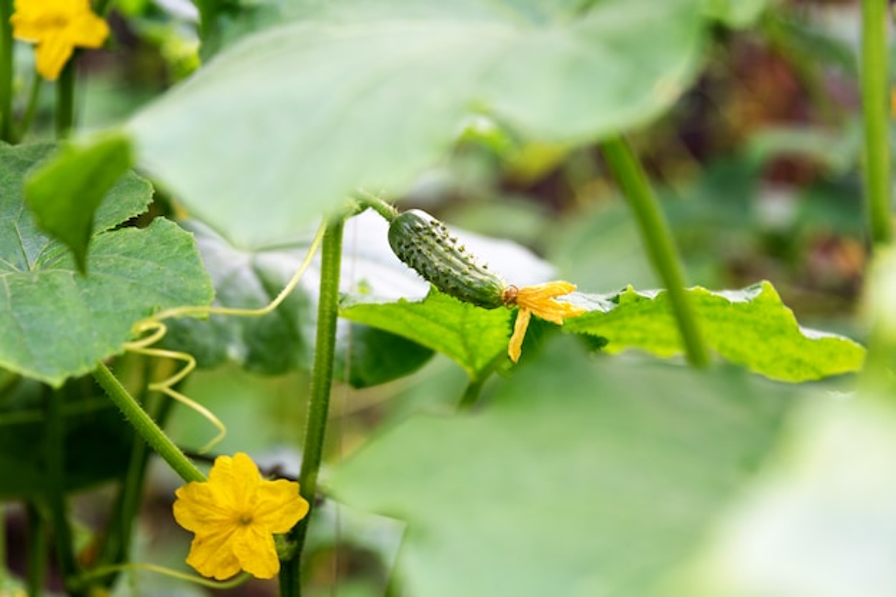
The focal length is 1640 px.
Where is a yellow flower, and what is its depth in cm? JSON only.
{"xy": [236, 518], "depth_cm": 54.1}
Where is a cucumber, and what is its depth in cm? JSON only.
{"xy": [444, 259], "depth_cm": 55.1}
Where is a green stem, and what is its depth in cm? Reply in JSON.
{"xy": [318, 392], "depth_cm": 54.6}
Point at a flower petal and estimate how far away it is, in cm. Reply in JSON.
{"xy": [548, 301], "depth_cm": 54.6}
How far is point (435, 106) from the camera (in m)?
0.42
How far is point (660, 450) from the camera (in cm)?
41.7
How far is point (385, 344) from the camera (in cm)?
68.0
